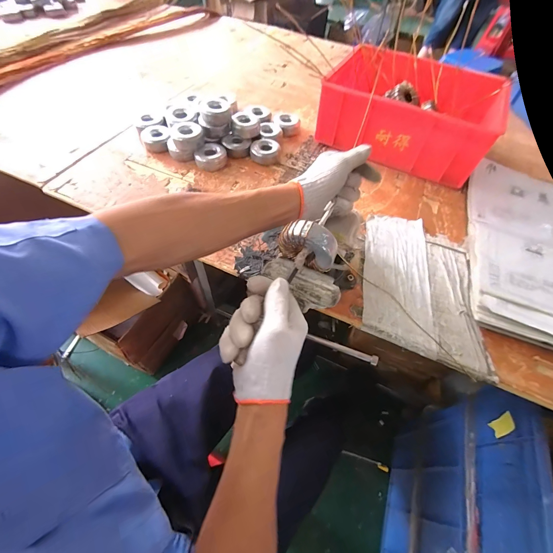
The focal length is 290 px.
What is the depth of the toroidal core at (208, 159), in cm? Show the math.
Edge pixels: (193, 156), (227, 156)
Physical size ~ 8.2 cm
Size in pixels = 227 - 193 = 34 px
Distance = focal length * physical size / size in pixels = 290 * 8.2 / 34 = 69.9 cm
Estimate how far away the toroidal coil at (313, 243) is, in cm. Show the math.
Edge pixels: (281, 231), (337, 254)
Physical size ~ 7.8 cm
Size in pixels = sqrt((337 - 281)**2 + (254 - 231)**2) = 61 px
Distance = focal length * physical size / size in pixels = 290 * 7.8 / 61 = 37.1 cm
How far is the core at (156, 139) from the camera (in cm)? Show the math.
Edge pixels: (140, 136), (170, 136)
Physical size ~ 7.7 cm
Size in pixels = 170 - 140 = 30 px
Distance = focal length * physical size / size in pixels = 290 * 7.7 / 30 = 74.4 cm
